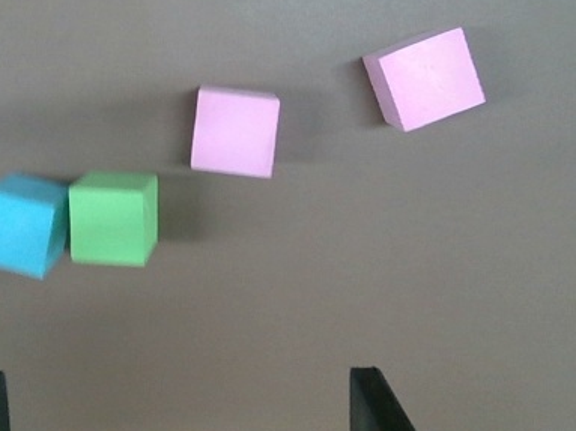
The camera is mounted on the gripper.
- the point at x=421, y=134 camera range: 0.504 m.
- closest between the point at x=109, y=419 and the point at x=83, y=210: The point at x=83, y=210.
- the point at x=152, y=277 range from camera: 0.524 m.
